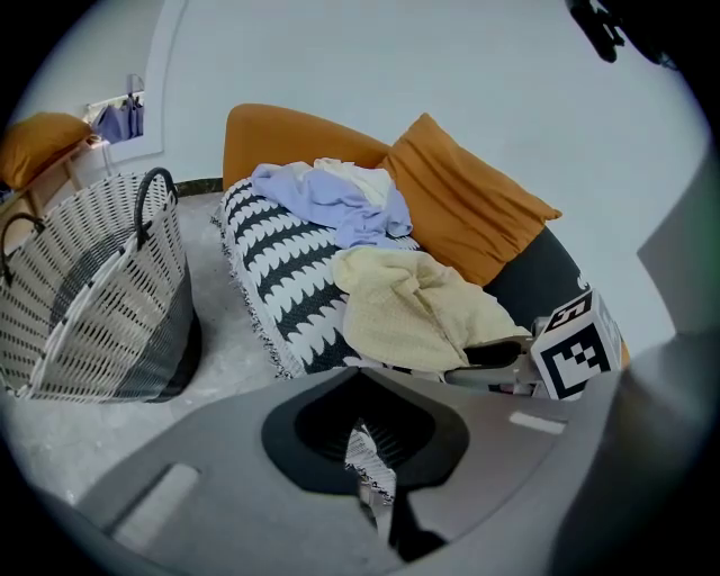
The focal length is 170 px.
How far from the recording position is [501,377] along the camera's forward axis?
0.14m

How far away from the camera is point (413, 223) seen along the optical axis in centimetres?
40.5

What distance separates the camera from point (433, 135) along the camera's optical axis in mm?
377

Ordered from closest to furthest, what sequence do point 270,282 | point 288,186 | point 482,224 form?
point 270,282 → point 288,186 → point 482,224

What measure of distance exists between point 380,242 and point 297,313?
195mm

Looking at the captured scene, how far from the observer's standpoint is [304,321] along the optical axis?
194 mm

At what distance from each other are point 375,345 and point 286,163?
0.46 meters

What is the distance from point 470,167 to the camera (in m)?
0.34

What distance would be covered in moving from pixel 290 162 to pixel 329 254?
0.31 metres

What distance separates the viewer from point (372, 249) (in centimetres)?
22.9

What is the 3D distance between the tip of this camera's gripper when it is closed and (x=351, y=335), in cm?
8.2

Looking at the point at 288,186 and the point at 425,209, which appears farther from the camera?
the point at 425,209

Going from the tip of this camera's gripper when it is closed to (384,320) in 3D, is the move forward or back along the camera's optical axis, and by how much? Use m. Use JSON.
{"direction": "forward", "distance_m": 0.091}

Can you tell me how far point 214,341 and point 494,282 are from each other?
0.88 metres

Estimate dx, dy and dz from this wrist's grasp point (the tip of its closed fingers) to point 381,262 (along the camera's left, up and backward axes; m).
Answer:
(-0.022, 0.082, -0.103)

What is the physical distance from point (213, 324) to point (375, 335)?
0.53 meters

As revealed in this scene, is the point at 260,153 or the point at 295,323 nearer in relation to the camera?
the point at 295,323

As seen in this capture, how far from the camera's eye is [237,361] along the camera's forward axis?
0.40 meters

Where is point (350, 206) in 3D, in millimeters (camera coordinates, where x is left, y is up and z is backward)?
(16, 164, -333)

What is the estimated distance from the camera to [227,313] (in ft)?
1.54

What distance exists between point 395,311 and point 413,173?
0.41m

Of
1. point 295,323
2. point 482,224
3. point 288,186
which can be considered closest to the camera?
point 295,323

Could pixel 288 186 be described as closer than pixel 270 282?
No

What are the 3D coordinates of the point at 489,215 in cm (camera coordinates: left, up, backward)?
(-31.4, 16.7, -32.8)

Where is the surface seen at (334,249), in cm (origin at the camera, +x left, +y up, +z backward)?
(3.8, 5.9, -27.3)

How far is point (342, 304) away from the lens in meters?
0.22

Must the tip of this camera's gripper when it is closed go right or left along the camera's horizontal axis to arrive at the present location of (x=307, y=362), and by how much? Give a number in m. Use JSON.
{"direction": "left", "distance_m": 0.064}
